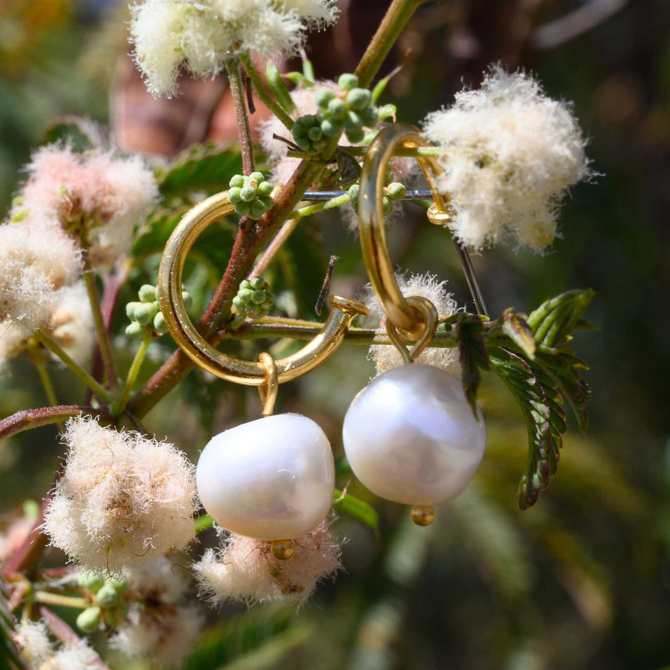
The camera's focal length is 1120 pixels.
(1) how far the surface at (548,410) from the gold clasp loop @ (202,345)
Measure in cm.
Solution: Close to 2.7 cm.
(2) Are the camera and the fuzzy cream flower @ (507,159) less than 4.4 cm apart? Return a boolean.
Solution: False
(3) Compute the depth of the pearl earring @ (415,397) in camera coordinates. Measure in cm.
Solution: Somewhere near 8.0 cm.
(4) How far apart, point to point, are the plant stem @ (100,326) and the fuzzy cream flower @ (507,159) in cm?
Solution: The distance is about 4.2 cm.
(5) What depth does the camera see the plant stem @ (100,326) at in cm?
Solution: 10.0 cm.
